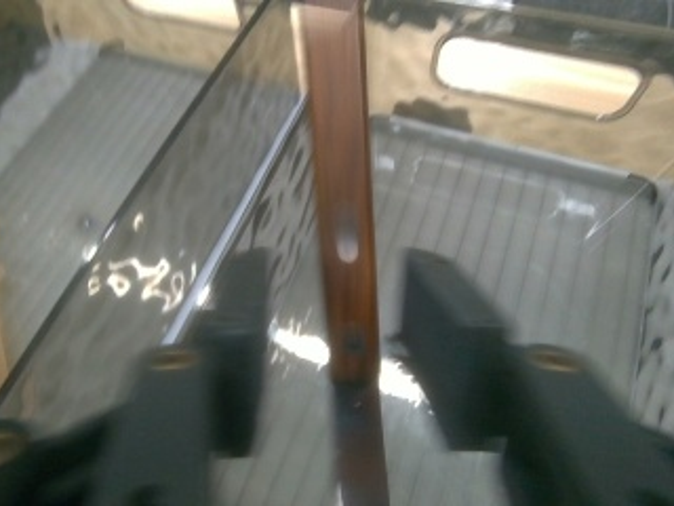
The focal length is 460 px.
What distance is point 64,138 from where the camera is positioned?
26.4cm

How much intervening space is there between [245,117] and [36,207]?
0.443ft

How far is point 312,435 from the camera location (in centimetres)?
18.9

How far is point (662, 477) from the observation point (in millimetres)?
52

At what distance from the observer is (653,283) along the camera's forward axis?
20.6 cm

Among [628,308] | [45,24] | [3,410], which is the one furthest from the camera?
[45,24]

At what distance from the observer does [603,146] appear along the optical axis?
0.746ft

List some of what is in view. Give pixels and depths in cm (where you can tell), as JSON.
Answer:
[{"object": "knife", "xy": [340, 211]}, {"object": "bin", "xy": [523, 254], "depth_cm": 22.2}]

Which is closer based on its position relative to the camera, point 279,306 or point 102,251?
point 102,251

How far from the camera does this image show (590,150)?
23.2 cm

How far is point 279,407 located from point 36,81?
247 millimetres

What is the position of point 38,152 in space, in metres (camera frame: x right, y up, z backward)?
(-0.180, 0.061, -0.260)

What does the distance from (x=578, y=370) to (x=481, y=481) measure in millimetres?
133

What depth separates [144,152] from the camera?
0.842ft

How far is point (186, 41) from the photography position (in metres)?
0.275

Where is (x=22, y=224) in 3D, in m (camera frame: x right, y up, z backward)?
(-0.175, 0.016, -0.238)

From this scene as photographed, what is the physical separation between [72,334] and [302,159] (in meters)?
0.105

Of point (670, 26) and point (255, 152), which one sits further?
point (255, 152)
